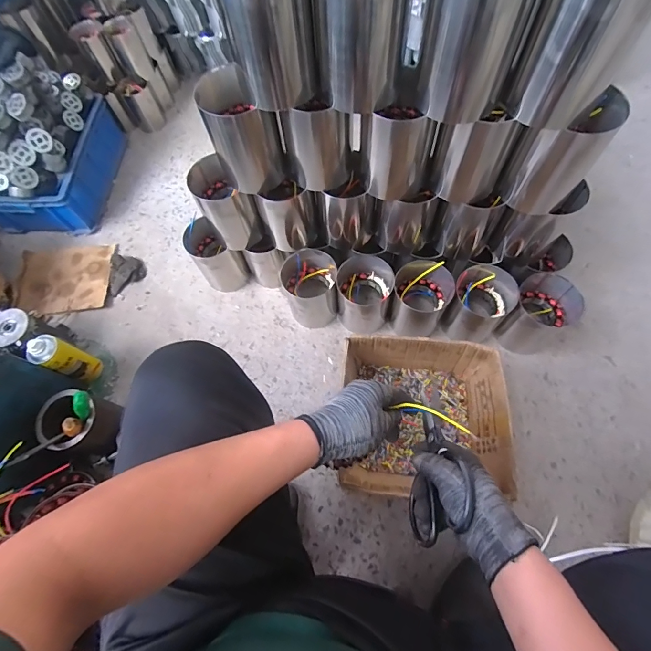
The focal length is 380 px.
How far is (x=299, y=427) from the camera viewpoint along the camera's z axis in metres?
0.411

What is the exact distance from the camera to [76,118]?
1.020m

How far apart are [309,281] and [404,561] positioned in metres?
0.620

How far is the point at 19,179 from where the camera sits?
0.914 meters

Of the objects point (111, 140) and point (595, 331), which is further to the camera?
point (111, 140)

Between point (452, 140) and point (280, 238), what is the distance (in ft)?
1.293

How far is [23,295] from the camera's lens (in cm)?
102.1

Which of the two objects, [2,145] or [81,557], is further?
[2,145]

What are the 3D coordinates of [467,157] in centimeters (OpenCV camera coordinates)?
(22.9, -27.2, 61.5)

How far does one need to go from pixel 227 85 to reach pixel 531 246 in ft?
2.074

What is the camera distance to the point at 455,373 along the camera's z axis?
2.795 feet

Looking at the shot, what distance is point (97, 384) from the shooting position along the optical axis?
907mm

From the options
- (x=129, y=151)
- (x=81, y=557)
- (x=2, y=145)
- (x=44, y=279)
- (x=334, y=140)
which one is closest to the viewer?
(x=81, y=557)

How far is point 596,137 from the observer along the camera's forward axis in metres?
0.528

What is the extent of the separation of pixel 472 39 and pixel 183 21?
42.67 inches

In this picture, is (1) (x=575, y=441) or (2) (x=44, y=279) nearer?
(1) (x=575, y=441)

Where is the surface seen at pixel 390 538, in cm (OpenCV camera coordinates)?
(12.7, 41.6, 74.4)

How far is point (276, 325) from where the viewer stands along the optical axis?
0.943 m

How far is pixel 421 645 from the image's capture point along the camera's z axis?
363 millimetres

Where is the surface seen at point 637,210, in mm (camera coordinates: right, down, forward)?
(821, -302, 1001)

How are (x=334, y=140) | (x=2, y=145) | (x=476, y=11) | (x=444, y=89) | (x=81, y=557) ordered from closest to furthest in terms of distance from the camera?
(x=81, y=557) < (x=476, y=11) < (x=444, y=89) < (x=334, y=140) < (x=2, y=145)

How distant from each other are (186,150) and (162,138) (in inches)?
4.09

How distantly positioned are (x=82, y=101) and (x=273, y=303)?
770 millimetres
